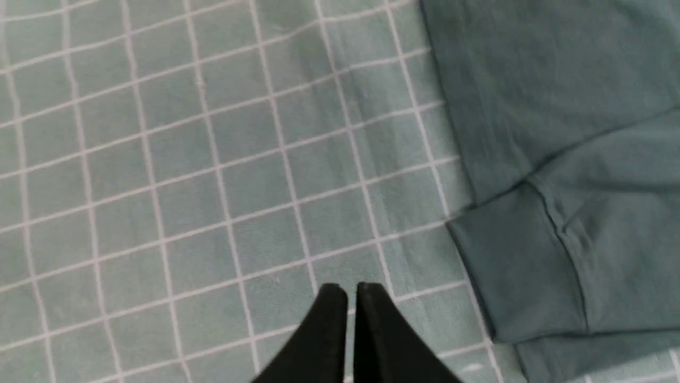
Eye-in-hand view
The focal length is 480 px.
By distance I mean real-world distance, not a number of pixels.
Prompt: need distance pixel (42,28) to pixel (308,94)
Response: Roughly 218 millimeters.

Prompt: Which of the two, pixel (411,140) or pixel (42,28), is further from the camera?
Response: The more distant is pixel (42,28).

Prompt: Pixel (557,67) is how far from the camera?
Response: Roughly 311 millimeters.

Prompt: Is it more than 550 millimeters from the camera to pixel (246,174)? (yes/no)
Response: no

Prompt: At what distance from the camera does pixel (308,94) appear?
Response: 331 millimeters or so.

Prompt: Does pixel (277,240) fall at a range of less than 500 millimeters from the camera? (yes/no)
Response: yes

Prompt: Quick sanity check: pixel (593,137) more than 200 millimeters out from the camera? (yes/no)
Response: yes

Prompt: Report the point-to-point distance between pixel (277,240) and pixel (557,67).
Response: Roughly 214 millimeters.

